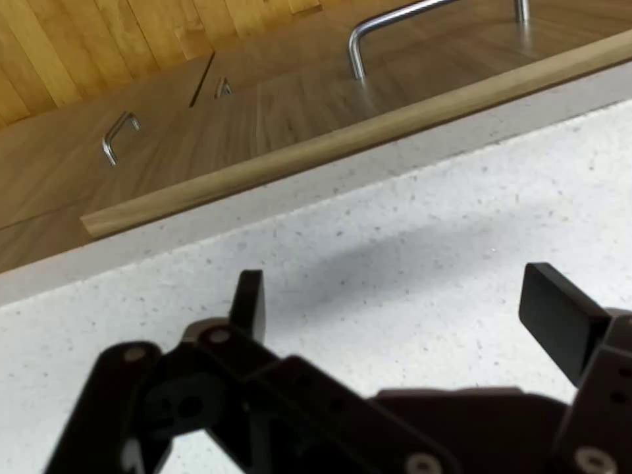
Q: Check whether the spot at (540, 317) lies at a greater depth than the spot at (506, 428).
1) No 2) Yes
A: 2)
Q: is the camera less than 50 cm away from the spot at (76, 389)
1) Yes 2) No
A: 1)
Q: Distance from camera to the spot at (122, 245): does it exceed 50 cm?
1) No 2) Yes
A: 1)
